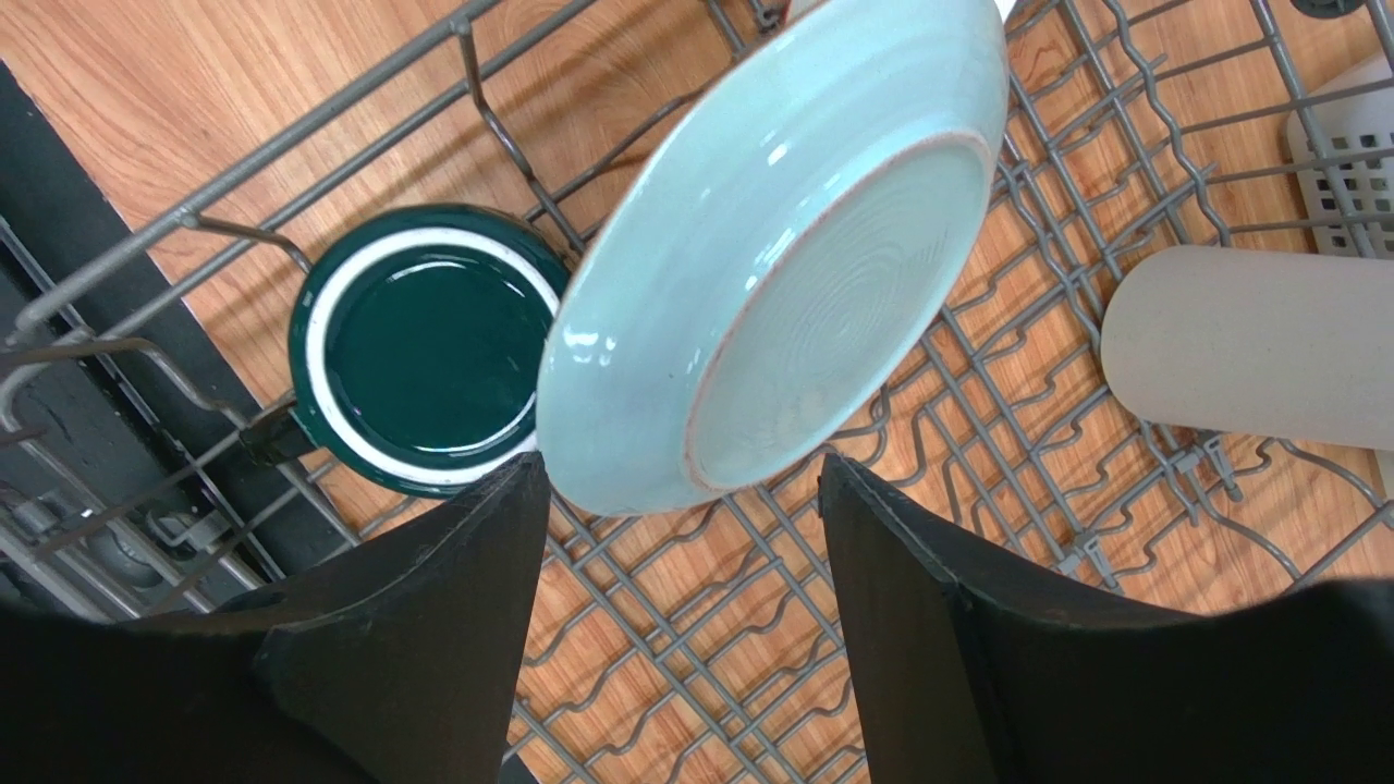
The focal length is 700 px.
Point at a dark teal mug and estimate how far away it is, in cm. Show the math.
Pixel: (428, 347)
Edges: (378, 484), (439, 203)
Apparent size = sqrt((439 - 378)^2 + (484 - 203)^2) = 288 px
True size ≈ 7.7 cm
Depth = focal length * true size / apparent size = 700 * 7.7 / 288 = 18.7 cm
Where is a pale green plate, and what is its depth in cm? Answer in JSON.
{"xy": [769, 261], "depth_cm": 16.3}
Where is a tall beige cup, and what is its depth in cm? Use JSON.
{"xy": [1251, 347], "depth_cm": 26.9}
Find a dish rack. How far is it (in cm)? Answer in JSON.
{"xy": [917, 425], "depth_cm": 32.9}
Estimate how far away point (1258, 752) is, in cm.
4.0
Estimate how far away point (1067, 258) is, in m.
0.34
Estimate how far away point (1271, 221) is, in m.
0.36
